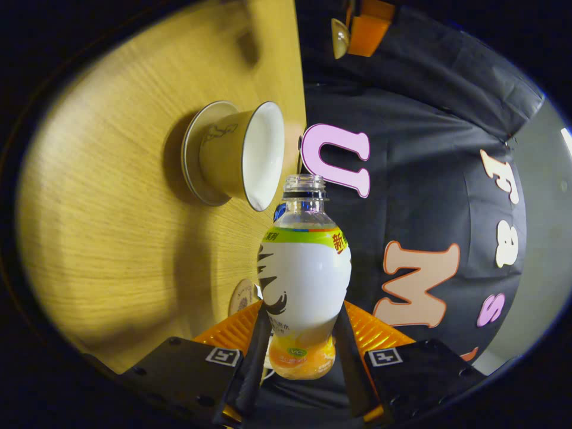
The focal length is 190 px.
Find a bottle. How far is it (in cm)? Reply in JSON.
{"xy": [305, 257], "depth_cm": 9.3}
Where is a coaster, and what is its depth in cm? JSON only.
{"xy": [218, 109], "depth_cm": 9.9}
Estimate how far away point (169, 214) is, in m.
0.10
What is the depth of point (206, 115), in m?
0.09
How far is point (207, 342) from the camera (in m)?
0.07
